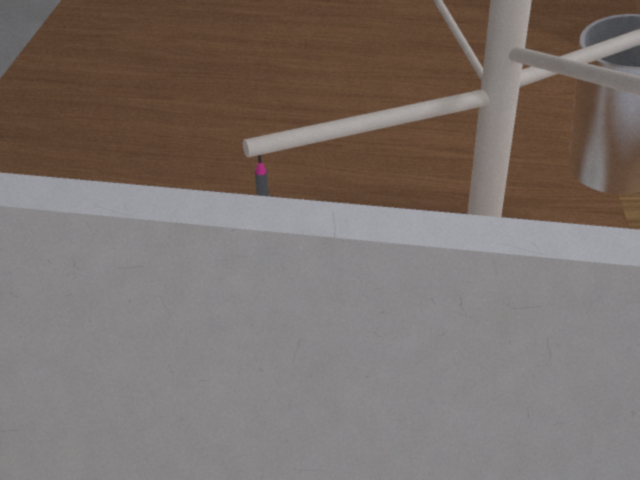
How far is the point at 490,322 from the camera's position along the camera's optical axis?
35.9 centimetres

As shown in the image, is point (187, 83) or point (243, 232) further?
point (187, 83)

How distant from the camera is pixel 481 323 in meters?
0.360

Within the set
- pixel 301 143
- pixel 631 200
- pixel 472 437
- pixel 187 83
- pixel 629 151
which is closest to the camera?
pixel 472 437

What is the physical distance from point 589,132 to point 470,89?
293 mm

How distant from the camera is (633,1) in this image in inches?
42.64

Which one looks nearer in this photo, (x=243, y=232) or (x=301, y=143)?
(x=243, y=232)

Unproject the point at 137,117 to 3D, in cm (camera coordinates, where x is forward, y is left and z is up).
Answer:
(92.9, 18.2, 12.2)

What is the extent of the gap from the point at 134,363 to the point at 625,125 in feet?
1.322

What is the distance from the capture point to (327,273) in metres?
0.356

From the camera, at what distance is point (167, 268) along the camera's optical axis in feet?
1.209

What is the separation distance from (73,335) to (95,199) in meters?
0.075

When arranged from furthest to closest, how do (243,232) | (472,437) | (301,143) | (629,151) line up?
(629,151) > (301,143) > (472,437) > (243,232)

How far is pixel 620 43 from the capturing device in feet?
2.041

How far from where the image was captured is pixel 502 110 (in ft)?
1.982

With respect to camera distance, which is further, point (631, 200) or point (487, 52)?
point (631, 200)

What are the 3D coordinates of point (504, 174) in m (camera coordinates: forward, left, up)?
(0.644, -0.127, 0.045)

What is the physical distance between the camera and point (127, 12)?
1092 mm

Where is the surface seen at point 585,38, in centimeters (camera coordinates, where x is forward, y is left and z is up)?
(66.1, -18.8, 14.3)

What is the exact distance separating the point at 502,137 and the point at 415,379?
0.903ft

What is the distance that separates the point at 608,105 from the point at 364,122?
0.622 feet

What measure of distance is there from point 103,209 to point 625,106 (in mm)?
415

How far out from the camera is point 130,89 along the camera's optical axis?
968mm
